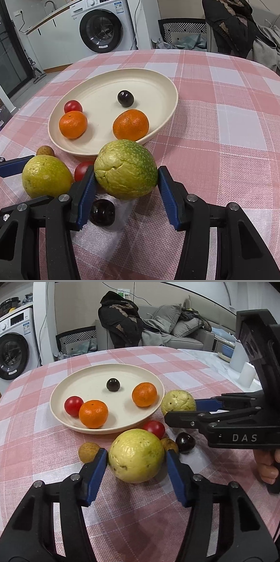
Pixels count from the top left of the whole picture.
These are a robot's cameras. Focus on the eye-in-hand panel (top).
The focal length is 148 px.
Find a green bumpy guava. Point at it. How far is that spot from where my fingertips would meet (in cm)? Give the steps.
Where the fingertips would meet: at (128, 174), depth ≈ 12.9 cm
Green bumpy guava: at (126, 169), depth ≈ 9.6 cm
Forward = object depth - fingertip depth = 9.6 - 12.9 = -3.3 cm
Right of the fingertips ≈ -0.1 cm
Down from the fingertips ≈ -1.3 cm
Total distance = sqrt(forward^2 + right^2 + down^2) = sqrt((-3.3)^2 + (-0.1)^2 + (-1.3)^2) = 3.5 cm
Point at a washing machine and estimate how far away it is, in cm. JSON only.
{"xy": [103, 30], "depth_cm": 133.2}
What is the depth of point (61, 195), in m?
0.079
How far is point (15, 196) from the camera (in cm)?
15.6
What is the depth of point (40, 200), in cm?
10.0
